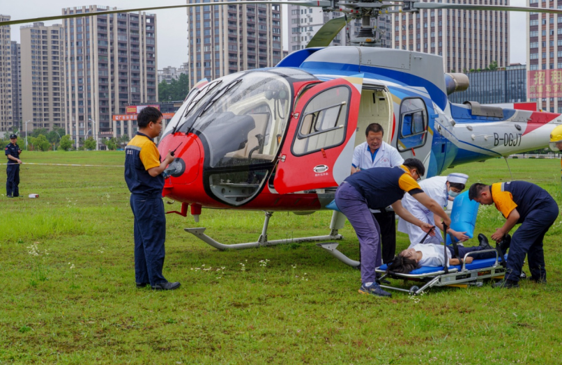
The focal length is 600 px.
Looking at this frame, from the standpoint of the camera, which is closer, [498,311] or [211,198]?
[498,311]

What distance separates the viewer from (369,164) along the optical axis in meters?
7.87

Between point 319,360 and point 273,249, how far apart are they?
5.42 metres

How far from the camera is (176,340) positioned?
17.1ft

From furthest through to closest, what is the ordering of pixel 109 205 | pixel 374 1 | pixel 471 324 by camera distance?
pixel 109 205
pixel 374 1
pixel 471 324

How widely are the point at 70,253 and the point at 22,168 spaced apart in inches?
1157

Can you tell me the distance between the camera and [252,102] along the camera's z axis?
8.01 m

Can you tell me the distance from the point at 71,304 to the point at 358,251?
4.96m

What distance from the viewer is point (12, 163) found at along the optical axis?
18953 millimetres

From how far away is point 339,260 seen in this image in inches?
357

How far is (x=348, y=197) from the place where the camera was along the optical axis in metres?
6.82

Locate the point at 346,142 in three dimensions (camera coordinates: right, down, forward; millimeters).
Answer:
(845, -514, 7676)

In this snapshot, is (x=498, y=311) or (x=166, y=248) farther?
(x=166, y=248)

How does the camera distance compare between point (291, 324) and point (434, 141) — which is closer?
point (291, 324)

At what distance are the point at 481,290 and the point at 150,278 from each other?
3.82 m

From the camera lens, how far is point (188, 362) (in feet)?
15.4

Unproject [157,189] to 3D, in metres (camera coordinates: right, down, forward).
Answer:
(-1.42, 0.08, 6.87)

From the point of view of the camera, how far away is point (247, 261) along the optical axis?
8961 mm

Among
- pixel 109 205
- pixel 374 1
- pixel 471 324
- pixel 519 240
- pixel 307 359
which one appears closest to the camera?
pixel 307 359

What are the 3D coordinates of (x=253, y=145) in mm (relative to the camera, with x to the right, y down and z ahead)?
(-360, -487, 7816)

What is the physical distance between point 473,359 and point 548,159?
55.3m

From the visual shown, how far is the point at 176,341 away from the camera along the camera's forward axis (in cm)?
518

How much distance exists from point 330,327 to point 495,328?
4.87 ft
